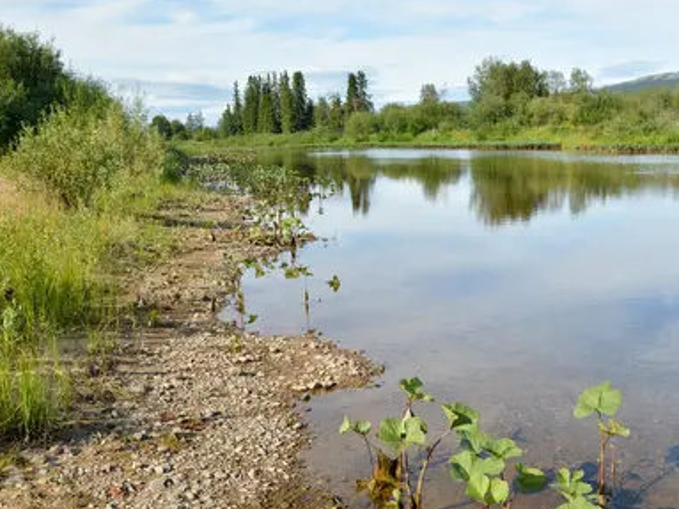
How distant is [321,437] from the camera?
7.61m

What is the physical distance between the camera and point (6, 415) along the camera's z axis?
7.05 m

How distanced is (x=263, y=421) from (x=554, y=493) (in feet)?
10.5

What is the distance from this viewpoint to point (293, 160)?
215 ft

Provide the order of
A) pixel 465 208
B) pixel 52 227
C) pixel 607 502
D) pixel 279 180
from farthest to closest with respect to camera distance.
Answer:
pixel 279 180
pixel 465 208
pixel 52 227
pixel 607 502

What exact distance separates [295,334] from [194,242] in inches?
331

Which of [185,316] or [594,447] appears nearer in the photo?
[594,447]

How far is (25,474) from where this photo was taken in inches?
255

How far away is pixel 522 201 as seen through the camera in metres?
29.3

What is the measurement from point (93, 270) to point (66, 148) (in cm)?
540

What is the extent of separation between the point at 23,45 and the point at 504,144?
54.8m

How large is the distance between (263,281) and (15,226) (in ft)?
16.7

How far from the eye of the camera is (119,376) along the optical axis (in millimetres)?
8892

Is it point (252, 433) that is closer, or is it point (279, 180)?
point (252, 433)

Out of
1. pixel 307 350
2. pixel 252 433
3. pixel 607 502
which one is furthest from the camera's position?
pixel 307 350

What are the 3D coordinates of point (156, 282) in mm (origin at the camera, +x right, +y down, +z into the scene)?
(-3514, 564, 14218)

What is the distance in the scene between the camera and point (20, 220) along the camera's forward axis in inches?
512

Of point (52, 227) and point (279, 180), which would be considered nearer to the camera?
point (52, 227)

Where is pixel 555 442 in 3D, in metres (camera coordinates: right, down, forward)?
(2.30, 2.00, 7.32)

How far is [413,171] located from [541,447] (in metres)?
42.9

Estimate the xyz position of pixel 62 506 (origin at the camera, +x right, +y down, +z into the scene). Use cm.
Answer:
(-227, 208, 602)

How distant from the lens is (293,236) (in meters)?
19.4

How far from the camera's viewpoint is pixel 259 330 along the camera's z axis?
38.3 feet
